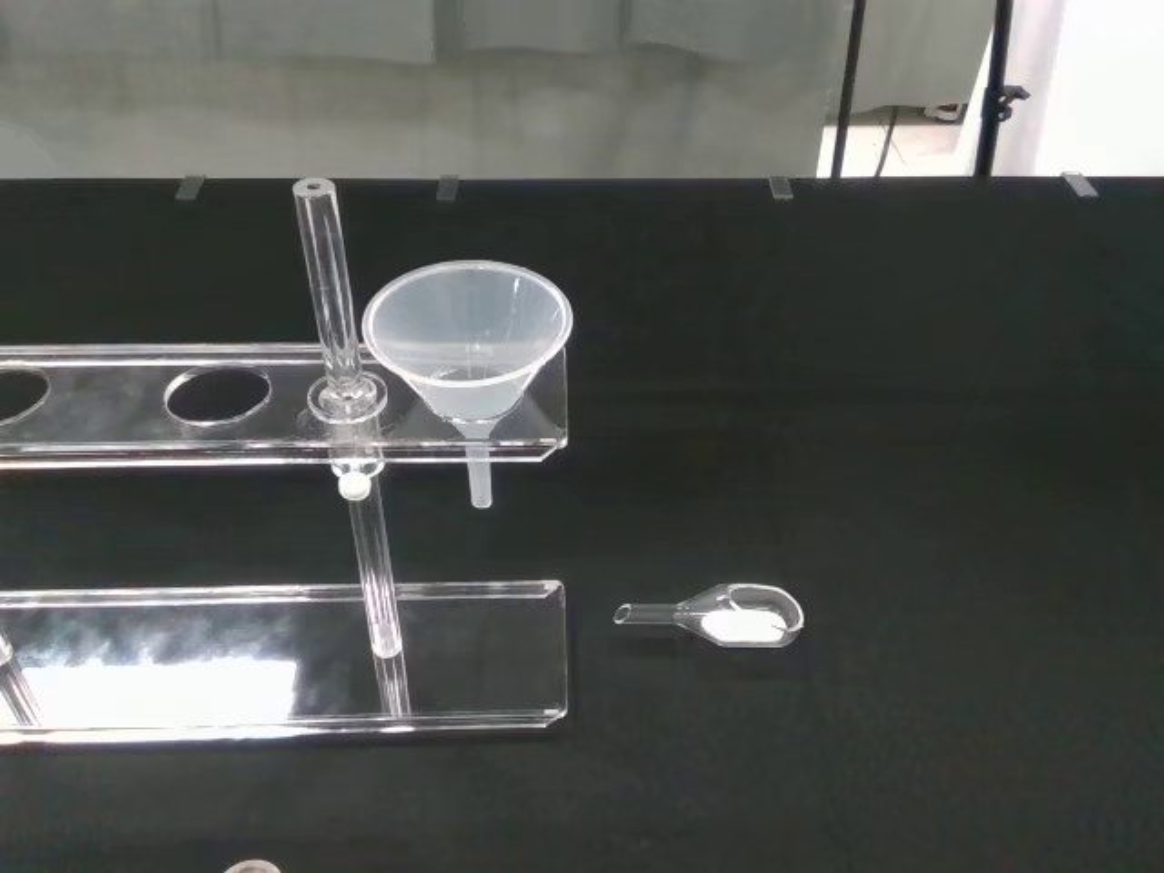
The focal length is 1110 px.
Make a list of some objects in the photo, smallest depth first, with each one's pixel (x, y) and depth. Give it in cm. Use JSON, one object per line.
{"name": "clear glass tube", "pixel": [317, 206], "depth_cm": 43.3}
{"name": "clear plastic funnel", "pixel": [470, 339], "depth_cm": 51.0}
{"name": "clear glass tube", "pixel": [368, 519], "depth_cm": 54.1}
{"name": "clear acrylic rack", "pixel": [375, 653], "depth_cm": 60.7}
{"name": "clear glass scoop", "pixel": [728, 615], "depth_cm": 63.3}

